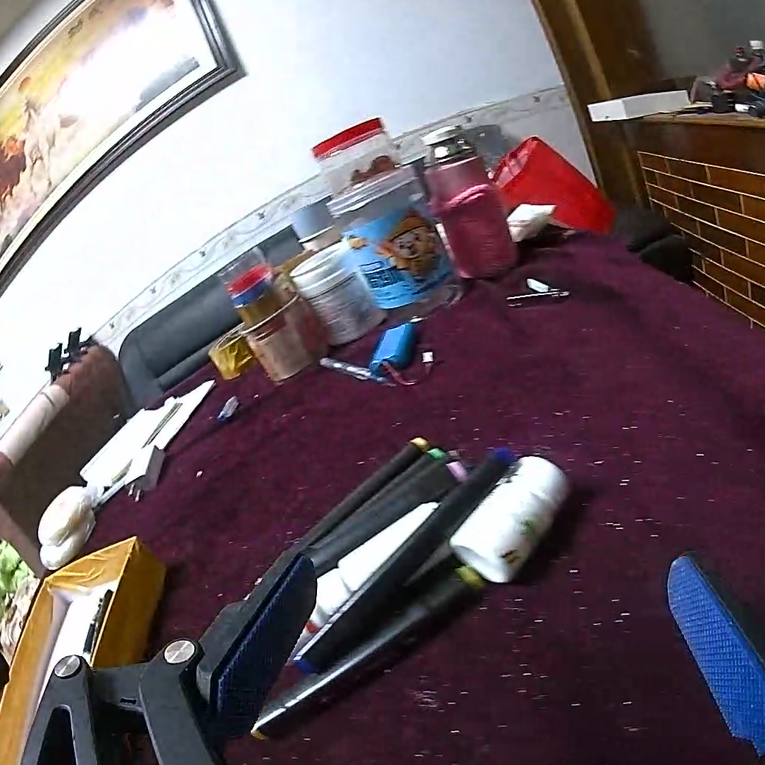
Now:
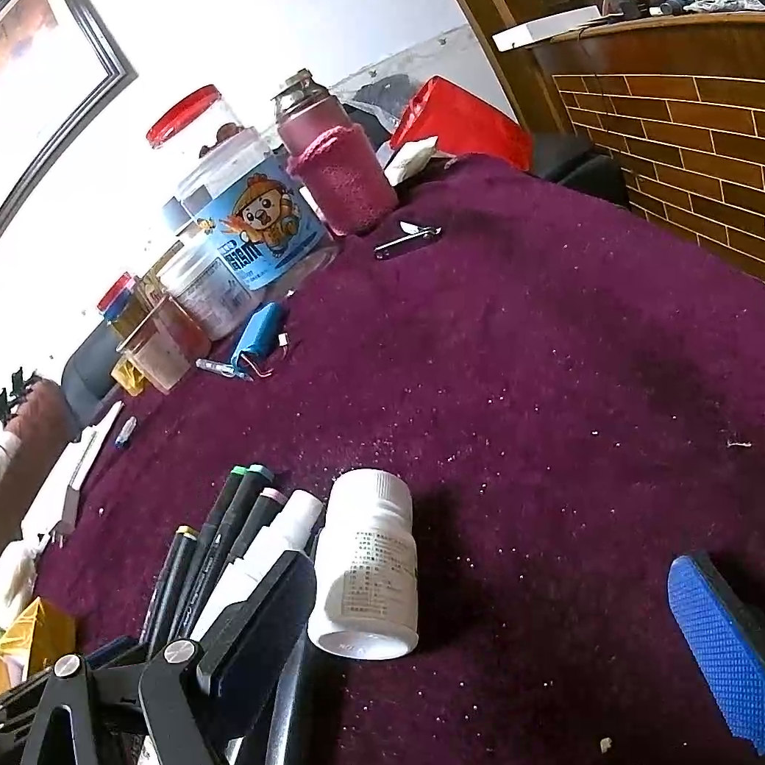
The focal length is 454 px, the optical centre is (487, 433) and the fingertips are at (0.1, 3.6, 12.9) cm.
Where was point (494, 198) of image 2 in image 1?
[617, 276]
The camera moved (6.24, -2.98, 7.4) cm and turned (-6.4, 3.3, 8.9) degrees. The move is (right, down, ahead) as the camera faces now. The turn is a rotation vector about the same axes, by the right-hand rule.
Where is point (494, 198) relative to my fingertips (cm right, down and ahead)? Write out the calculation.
In image 1: (617, 276)
Lens distortion: too large to triangulate
Depth by eye ≈ 29.4 cm
Right of the camera ≈ 0.5 cm
Down from the camera ≈ -16.9 cm
Offset = (right, down, depth) − fingertips = (0.5, -16.9, 29.4) − (0.1, 3.6, 12.9) = (0.4, -20.5, 16.5) cm
Between the fingers? no
